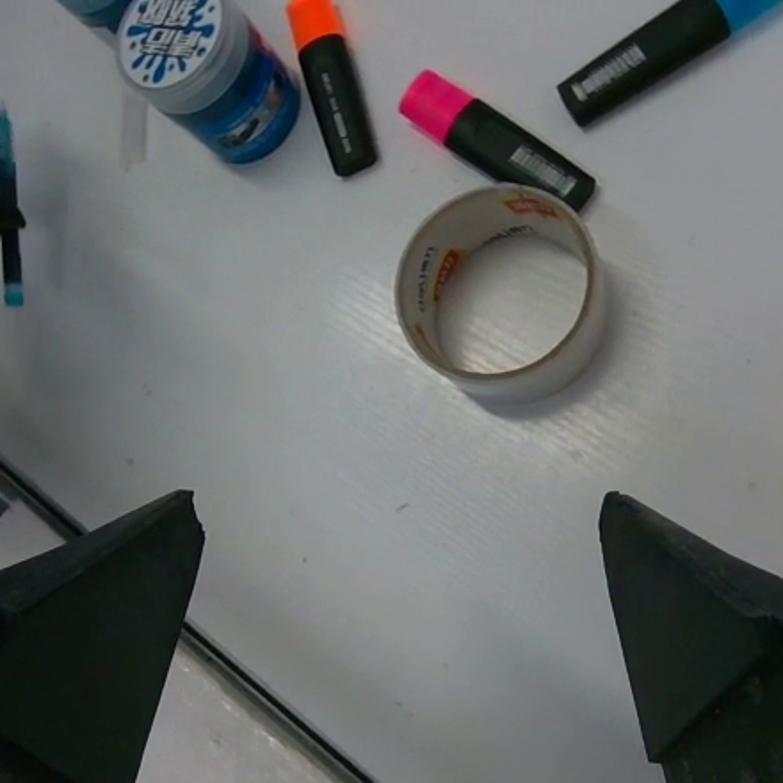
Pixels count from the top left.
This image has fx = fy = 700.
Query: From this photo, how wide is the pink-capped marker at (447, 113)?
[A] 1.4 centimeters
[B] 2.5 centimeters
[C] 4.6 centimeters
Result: B
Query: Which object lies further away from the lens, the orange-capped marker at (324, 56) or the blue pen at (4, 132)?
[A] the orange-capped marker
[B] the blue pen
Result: B
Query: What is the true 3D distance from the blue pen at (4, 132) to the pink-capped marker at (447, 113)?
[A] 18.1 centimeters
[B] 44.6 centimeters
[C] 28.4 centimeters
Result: C
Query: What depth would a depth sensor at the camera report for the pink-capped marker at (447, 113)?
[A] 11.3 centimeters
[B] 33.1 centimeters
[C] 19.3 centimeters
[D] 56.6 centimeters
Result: B
